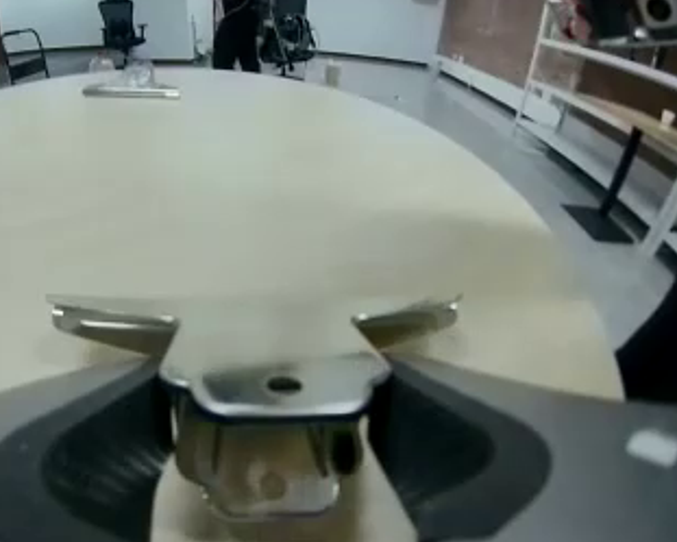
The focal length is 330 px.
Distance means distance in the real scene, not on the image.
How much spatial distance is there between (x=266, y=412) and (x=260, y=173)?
0.232 metres

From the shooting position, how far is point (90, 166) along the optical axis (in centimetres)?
23.8

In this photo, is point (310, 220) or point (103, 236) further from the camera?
point (310, 220)

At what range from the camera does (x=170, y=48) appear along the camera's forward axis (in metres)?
3.583

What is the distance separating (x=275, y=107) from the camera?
1.392 feet

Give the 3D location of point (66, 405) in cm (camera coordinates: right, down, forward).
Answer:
(-6.2, 3.6, 6.2)

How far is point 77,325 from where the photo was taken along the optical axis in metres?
0.114

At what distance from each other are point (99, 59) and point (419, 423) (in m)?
3.749

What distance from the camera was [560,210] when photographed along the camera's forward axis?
2.154 metres

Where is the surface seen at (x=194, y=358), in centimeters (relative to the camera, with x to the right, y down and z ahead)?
(-4.4, 2.9, 9.9)

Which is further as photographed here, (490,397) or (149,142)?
(149,142)

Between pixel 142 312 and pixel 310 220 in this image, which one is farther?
pixel 310 220

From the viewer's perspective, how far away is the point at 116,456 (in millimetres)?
73

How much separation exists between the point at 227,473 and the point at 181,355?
0.039 m

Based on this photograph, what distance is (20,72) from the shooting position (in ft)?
5.286

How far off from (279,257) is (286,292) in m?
0.029

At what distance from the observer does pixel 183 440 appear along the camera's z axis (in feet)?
0.291

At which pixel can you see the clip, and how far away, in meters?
[266, 434], 0.090 meters
